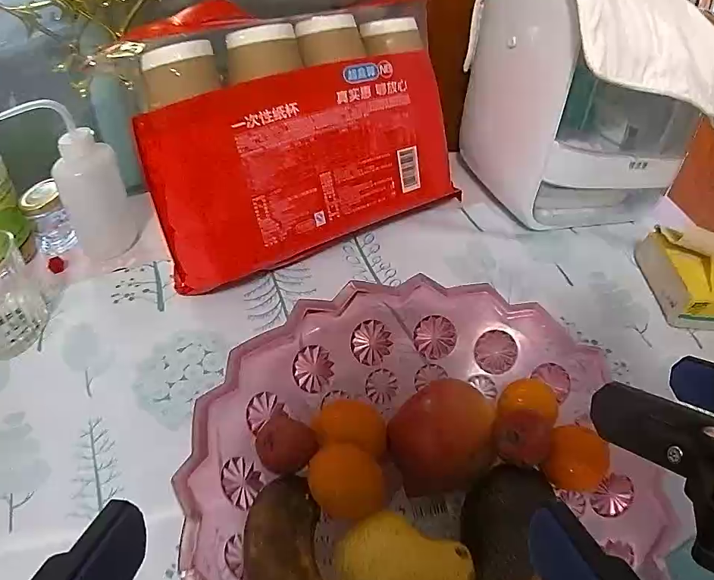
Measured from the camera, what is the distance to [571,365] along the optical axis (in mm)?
281

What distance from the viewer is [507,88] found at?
0.405m

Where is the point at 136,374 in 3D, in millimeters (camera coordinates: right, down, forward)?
(-165, 59, 319)

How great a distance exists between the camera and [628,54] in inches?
11.96

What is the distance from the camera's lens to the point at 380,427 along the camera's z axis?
0.250m

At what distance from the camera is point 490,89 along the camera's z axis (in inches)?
16.95

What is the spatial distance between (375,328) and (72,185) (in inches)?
11.34

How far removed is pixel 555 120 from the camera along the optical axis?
36.6 cm

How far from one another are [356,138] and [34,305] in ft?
1.006

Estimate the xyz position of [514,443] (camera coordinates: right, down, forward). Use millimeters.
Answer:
(84, 78, 226)

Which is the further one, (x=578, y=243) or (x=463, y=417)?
(x=578, y=243)

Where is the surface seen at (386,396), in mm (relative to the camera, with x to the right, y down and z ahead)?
(20, 69, 299)

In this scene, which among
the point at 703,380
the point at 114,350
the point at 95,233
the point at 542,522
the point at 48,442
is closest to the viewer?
the point at 542,522

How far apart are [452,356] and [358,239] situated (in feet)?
0.562

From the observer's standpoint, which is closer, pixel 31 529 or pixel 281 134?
pixel 31 529

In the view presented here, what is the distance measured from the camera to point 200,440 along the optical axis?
0.218m

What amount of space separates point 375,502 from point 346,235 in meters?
0.279

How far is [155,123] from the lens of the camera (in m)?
0.290

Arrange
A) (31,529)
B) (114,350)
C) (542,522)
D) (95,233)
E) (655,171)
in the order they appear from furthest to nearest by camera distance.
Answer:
(655,171), (95,233), (114,350), (31,529), (542,522)

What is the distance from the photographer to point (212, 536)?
0.188 metres

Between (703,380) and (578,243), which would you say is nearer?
(703,380)

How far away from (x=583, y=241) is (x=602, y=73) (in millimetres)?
219

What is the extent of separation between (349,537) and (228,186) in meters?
0.252
